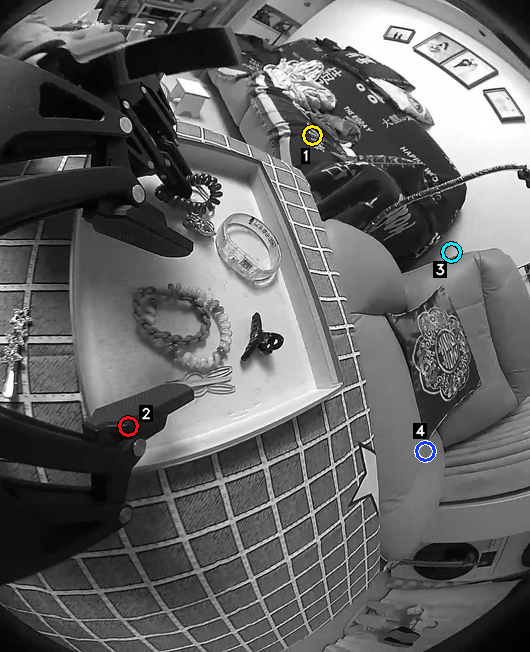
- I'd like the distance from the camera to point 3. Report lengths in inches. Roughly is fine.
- roughly 42 inches
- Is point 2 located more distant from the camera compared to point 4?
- no
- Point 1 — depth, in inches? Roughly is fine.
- roughly 34 inches
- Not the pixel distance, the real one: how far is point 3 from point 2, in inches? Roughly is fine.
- roughly 63 inches
